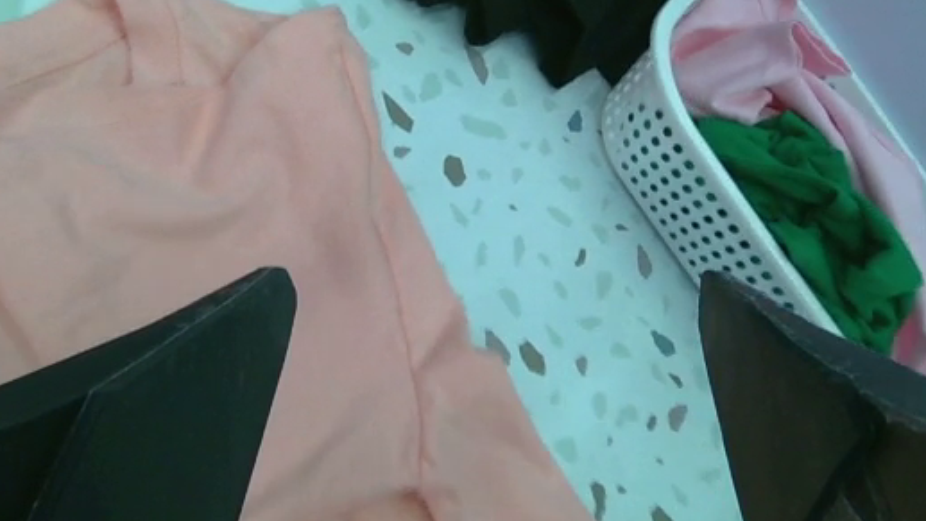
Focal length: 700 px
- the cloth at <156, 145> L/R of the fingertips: left
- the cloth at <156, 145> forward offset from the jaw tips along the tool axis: 131 millimeters
